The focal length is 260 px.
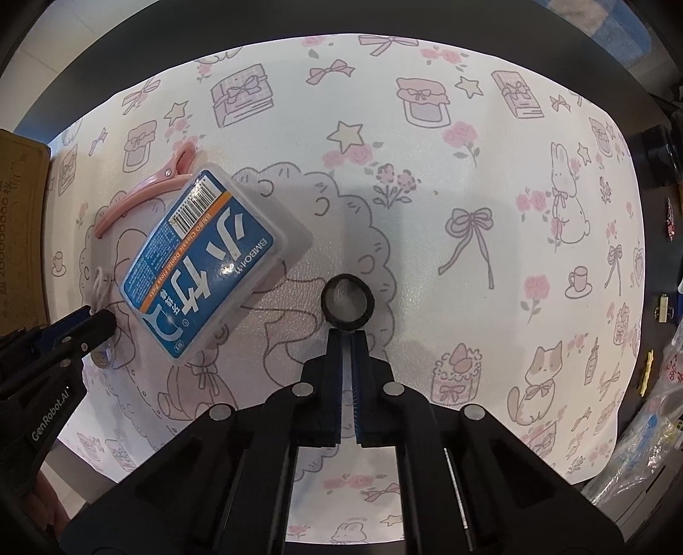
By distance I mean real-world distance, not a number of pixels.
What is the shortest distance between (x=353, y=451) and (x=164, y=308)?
0.420 feet

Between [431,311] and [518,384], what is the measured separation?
0.275 ft

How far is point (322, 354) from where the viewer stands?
127 mm

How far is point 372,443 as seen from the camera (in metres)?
0.067

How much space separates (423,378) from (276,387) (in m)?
0.078

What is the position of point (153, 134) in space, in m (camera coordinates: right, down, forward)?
(-0.123, -0.089, 0.122)

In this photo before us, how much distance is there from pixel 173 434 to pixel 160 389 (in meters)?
0.037

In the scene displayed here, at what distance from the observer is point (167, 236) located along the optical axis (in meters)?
0.095

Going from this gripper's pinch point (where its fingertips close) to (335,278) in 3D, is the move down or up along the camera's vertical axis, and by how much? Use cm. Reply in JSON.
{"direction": "up", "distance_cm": 3.3}

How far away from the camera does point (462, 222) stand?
0.124 m

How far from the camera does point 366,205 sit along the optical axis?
124 millimetres

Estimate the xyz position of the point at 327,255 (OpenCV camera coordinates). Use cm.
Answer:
(-0.7, -0.7, 12.5)

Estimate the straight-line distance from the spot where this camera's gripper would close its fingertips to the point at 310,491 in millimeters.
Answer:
114

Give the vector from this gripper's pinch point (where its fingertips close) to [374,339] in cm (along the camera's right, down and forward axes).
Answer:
(1.5, -0.3, -0.3)

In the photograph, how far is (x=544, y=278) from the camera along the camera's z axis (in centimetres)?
12.5

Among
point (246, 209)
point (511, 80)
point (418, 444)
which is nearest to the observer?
point (418, 444)

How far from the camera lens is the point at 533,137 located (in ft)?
0.400

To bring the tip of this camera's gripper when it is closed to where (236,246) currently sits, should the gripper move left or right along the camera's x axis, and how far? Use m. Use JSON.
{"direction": "left", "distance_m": 0.041}

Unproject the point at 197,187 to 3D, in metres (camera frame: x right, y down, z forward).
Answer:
(-0.060, -0.035, 0.095)

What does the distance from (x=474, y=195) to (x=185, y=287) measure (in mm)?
146

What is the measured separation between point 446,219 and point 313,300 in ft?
0.254

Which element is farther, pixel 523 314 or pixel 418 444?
pixel 523 314

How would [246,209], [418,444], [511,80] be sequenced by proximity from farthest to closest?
[511,80] > [246,209] > [418,444]

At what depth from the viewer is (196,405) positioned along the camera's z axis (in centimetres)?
12.8

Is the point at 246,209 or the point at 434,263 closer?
the point at 246,209

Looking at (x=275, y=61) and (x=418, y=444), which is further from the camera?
(x=275, y=61)

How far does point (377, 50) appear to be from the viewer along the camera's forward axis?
12.0 centimetres
